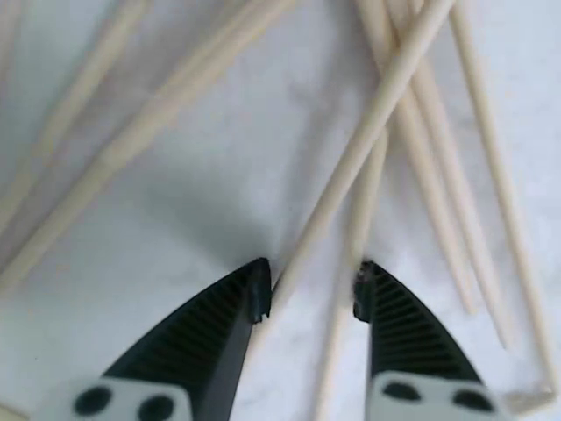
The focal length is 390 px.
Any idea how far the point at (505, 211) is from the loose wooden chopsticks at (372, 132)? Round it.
5 cm
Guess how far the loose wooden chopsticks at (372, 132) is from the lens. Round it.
11 cm
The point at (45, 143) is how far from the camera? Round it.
11 cm
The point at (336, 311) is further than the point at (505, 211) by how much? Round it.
2 cm
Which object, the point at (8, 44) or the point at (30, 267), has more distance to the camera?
the point at (30, 267)
